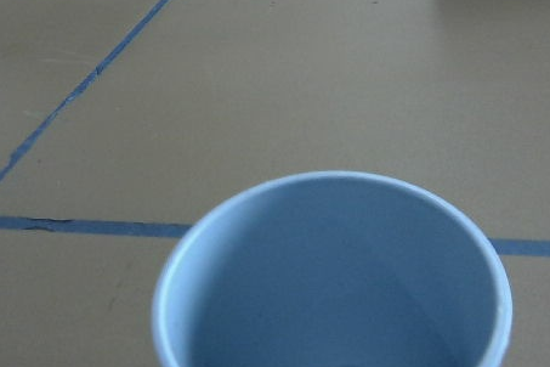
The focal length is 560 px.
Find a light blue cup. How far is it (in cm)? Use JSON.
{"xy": [330, 300], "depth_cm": 17.8}
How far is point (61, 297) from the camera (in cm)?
27.2
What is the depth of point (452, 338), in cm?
16.0
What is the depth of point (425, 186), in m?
0.311
